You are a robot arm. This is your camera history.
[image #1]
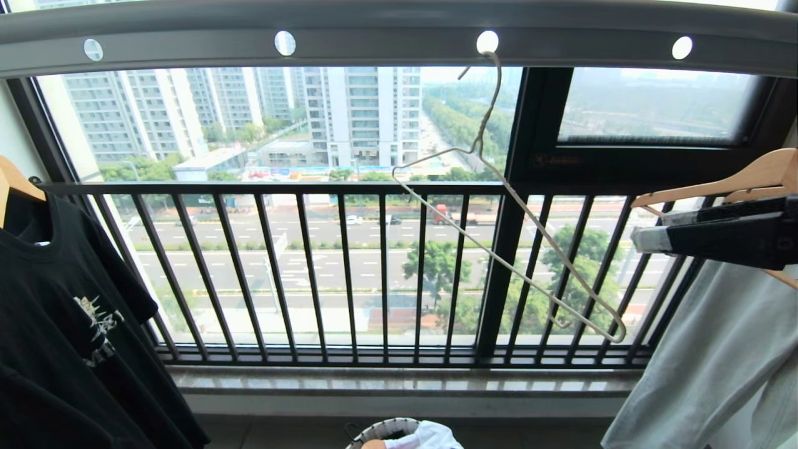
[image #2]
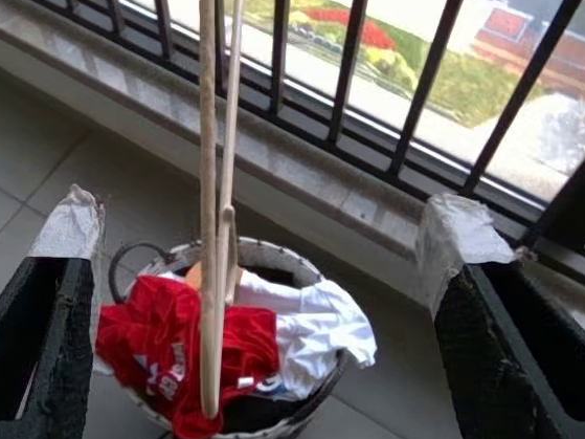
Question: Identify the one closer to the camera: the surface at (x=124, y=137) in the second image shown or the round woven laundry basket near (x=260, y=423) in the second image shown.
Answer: round woven laundry basket near (x=260, y=423) in the second image shown

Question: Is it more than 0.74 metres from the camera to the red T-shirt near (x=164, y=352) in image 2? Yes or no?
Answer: yes

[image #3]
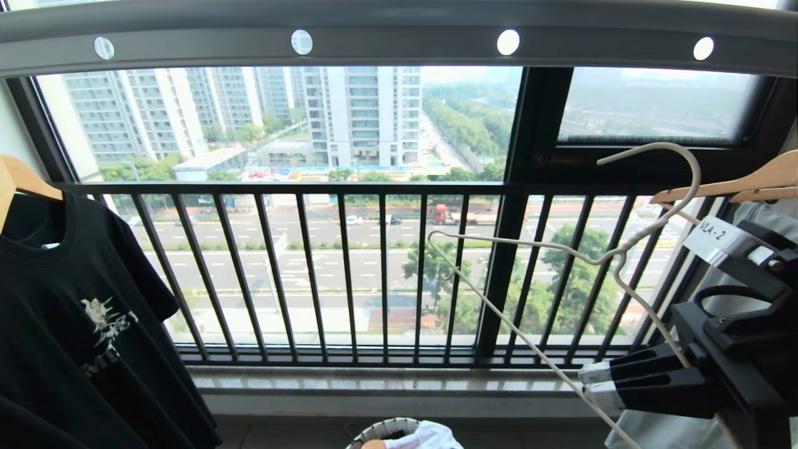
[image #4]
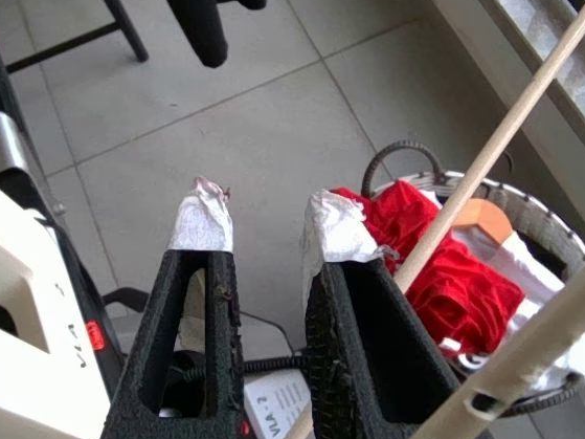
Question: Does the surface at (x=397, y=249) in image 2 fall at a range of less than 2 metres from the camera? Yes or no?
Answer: yes

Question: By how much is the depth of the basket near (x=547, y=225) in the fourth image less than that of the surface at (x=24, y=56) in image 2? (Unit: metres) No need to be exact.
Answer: 0.5

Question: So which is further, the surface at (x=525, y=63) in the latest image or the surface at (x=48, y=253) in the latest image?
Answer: surface at (x=525, y=63) in the latest image

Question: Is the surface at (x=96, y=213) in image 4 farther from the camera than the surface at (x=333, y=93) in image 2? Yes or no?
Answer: yes

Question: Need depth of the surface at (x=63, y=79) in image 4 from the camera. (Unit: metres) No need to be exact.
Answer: 1.6

